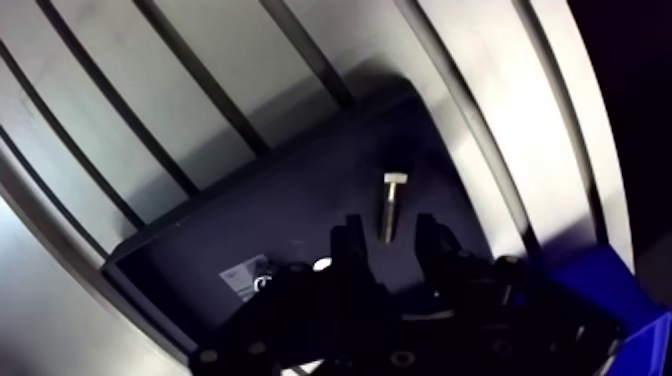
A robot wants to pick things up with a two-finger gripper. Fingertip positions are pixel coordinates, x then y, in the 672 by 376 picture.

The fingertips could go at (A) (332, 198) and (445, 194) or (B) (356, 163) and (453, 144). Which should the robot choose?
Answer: A

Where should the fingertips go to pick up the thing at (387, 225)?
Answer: [[357, 198], [419, 199]]

